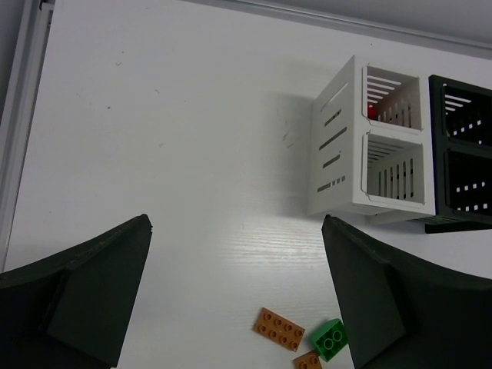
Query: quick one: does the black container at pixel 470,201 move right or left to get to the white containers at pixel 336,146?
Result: left
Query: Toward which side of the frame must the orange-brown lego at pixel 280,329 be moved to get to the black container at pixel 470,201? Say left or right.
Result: right
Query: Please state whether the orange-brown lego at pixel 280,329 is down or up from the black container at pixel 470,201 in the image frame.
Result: down
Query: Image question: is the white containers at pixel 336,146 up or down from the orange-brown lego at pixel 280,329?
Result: up
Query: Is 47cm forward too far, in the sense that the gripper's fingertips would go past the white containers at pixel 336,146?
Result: yes
